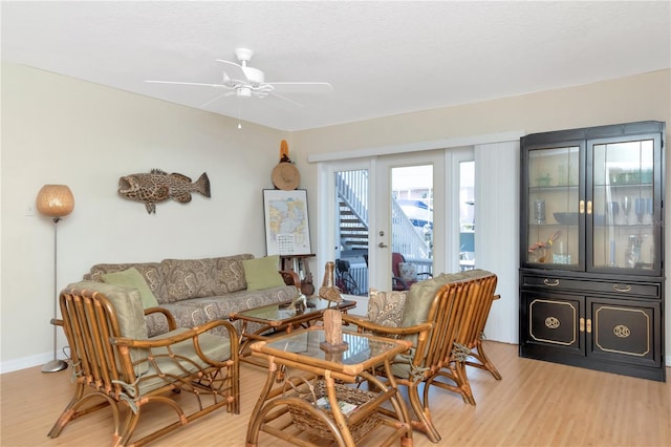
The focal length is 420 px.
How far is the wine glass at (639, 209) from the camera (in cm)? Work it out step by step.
Edge pixels: (640, 197), (637, 224)
True span ≈ 22.6 cm
Span in pixels = sqrt((640 - 637)^2 + (224 - 197)^2) = 27 px
Distance = focal length * true span / span in pixels = 420 * 22.6 / 27 = 351.6 cm
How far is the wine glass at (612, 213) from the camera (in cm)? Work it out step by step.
Edge pixels: (613, 201), (611, 225)
True span ≈ 20.4 cm
Span in pixels = sqrt((613 - 611)^2 + (225 - 201)^2) = 24 px
Distance = focal length * true span / span in pixels = 420 * 20.4 / 24 = 357.0 cm
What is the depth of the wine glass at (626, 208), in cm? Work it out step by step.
Edge pixels: (627, 196), (627, 225)
True span ≈ 24.5 cm
Span in pixels = 225 - 196 = 29 px
Distance = focal length * true span / span in pixels = 420 * 24.5 / 29 = 354.8 cm
